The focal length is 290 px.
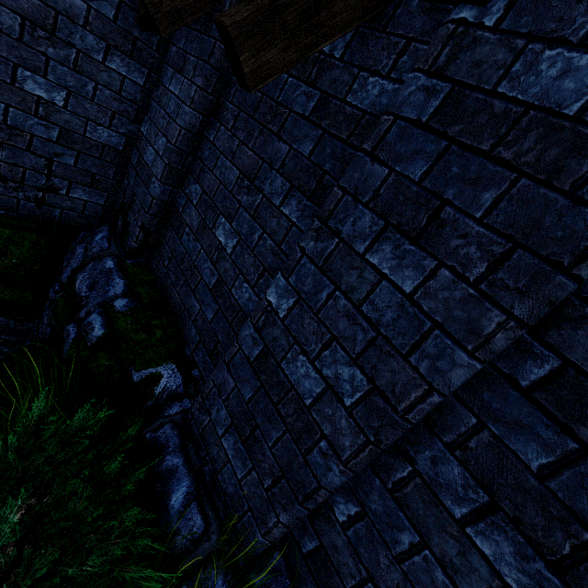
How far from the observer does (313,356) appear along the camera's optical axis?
1.49 metres

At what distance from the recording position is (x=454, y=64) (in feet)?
3.79

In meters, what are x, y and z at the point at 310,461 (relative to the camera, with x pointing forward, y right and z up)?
(1.45, 0.08, -0.83)

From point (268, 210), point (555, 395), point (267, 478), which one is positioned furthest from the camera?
point (268, 210)

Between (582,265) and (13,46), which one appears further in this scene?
(13,46)

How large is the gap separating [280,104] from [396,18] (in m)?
0.85

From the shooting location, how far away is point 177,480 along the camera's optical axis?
6.27 ft

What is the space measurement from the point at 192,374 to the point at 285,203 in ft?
5.25

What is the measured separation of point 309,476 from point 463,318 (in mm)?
1044

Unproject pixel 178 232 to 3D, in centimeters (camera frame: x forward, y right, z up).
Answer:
(297, -116, 62)

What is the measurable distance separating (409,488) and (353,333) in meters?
0.75

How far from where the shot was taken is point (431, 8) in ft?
4.75

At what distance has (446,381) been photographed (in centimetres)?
109

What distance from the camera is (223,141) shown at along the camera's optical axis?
256cm

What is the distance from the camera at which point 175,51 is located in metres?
2.88

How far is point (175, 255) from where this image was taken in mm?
2979

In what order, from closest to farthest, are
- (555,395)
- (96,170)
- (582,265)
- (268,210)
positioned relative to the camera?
(582,265)
(555,395)
(268,210)
(96,170)

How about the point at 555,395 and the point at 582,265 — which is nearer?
the point at 582,265

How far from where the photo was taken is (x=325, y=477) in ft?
4.54

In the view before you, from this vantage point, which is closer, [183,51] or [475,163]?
[475,163]

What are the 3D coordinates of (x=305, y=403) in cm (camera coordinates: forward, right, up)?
(150, 6, -56)

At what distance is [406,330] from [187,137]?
2.67m

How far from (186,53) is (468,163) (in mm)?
2864
